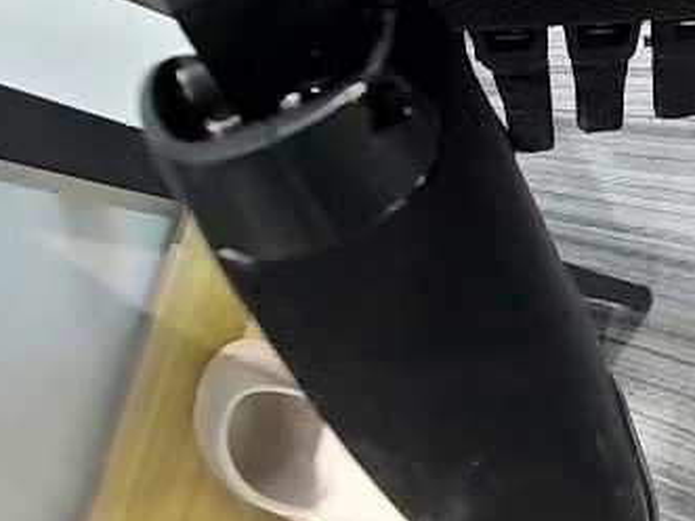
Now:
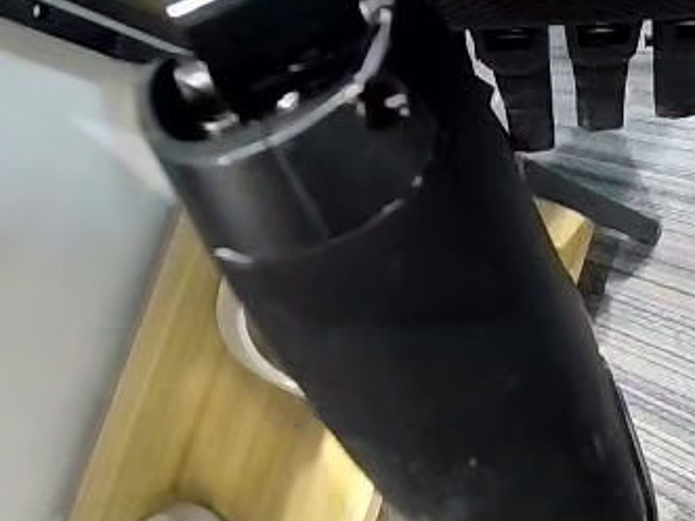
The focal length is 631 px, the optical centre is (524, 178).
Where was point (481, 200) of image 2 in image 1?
on the gripper
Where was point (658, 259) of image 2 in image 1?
[652, 326]
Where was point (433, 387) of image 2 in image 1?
on the gripper
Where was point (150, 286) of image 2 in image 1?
[121, 407]
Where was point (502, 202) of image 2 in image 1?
on the gripper
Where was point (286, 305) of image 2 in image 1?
on the gripper
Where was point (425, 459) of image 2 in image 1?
on the gripper
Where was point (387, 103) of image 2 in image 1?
on the gripper
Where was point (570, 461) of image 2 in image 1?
on the gripper
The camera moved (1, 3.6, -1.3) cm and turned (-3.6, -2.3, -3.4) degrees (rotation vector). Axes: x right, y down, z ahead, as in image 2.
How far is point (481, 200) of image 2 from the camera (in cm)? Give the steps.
In image 1: it moves with the camera, so can't triangulate
Depth by eye ≈ 6.8 cm
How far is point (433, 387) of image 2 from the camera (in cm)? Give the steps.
In image 1: it moves with the camera, so can't triangulate
Depth by eye ≈ 7.1 cm
